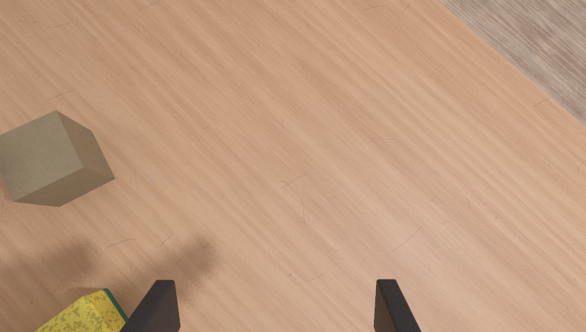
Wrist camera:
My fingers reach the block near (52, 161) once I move 16 cm to the left, 3 cm up and 10 cm forward.
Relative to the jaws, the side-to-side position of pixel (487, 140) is 19 cm to the right.
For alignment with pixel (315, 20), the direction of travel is right.
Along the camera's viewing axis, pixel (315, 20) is 31 cm out.
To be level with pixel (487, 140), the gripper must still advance 20 cm.
